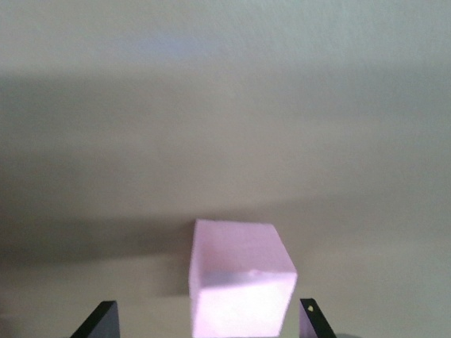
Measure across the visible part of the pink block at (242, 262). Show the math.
Physical size ≈ 8.0 cm
Edge pixels: (242, 223), (242, 336)
Apparent size = 336 - 223 = 113 px
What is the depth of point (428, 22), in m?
0.20
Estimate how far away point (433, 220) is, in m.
0.27
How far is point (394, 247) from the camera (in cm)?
27.9
